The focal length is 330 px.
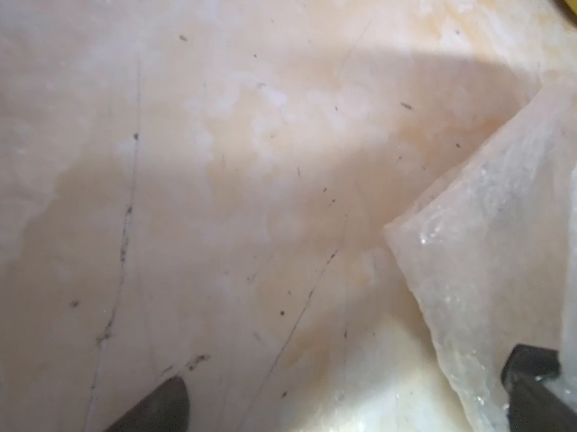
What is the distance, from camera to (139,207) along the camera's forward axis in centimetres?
10.7

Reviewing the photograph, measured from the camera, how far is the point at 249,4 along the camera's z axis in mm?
125

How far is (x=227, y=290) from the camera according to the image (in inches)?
4.42

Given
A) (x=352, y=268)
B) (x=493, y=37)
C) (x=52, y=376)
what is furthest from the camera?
(x=493, y=37)

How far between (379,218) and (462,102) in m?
0.079

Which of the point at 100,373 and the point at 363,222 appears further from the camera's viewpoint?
the point at 363,222

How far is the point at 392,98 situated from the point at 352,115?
0.077 feet

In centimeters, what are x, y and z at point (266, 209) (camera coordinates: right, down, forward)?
(-0.7, -0.2, 11.9)

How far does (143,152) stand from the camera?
0.109 metres

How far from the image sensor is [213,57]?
11.8cm

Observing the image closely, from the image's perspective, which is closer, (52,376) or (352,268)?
(52,376)

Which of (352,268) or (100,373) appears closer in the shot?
(100,373)

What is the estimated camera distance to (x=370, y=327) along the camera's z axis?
5.01 inches

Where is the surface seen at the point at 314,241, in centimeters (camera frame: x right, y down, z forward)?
(1.1, 0.9, 12.4)

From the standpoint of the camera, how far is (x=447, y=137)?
0.494ft

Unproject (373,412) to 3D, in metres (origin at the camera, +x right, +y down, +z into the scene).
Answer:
(0.033, 0.070, 0.124)

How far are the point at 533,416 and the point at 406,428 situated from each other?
0.064 meters

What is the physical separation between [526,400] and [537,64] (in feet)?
0.634

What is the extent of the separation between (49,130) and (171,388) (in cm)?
7.3

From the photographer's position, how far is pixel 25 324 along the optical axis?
97mm

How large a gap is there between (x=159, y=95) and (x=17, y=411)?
3.36 inches

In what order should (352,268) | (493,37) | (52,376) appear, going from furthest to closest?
1. (493,37)
2. (352,268)
3. (52,376)

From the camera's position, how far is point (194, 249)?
0.111 m
